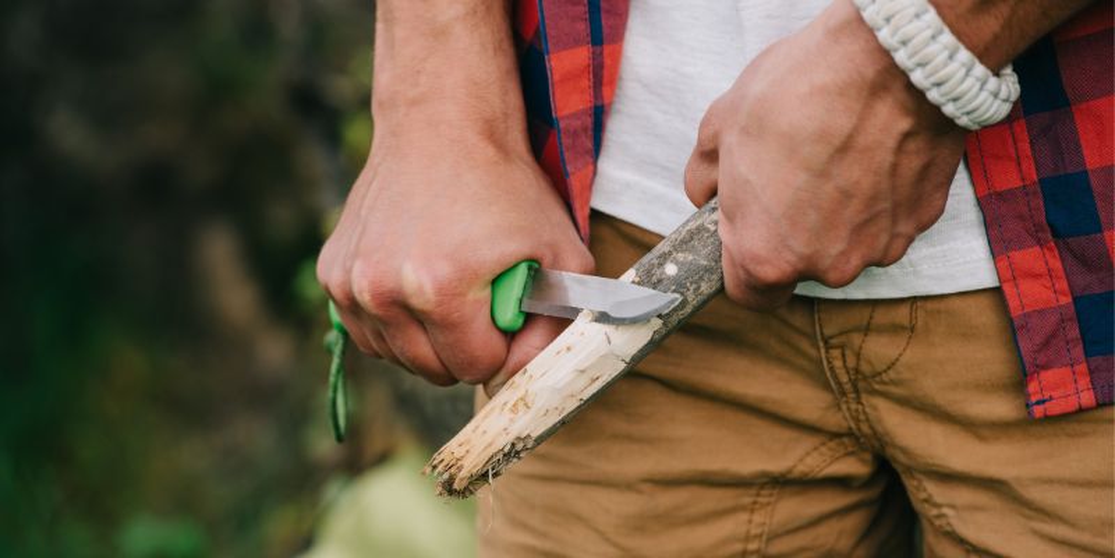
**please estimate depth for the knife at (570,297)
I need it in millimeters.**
650

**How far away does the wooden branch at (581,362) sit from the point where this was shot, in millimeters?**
625

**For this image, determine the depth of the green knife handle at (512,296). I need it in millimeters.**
670

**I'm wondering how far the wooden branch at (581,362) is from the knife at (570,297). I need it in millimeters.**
36

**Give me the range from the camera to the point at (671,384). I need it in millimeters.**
729

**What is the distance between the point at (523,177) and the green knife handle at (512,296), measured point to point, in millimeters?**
59

